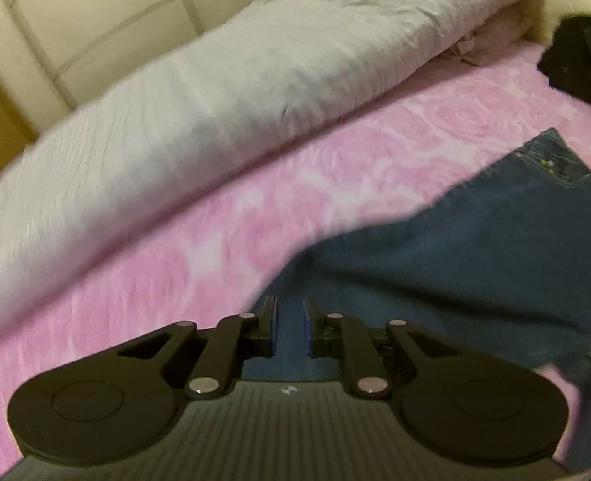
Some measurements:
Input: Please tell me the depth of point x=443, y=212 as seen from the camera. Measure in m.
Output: 0.284 metres.
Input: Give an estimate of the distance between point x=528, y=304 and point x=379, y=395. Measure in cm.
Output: 24.0 centimetres.
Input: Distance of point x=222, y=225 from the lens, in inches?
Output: 13.9 inches.
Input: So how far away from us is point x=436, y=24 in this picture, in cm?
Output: 32.7 centimetres.
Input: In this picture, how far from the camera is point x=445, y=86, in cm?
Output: 40.5 centimetres.
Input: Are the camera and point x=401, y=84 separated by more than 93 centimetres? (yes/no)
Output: No.
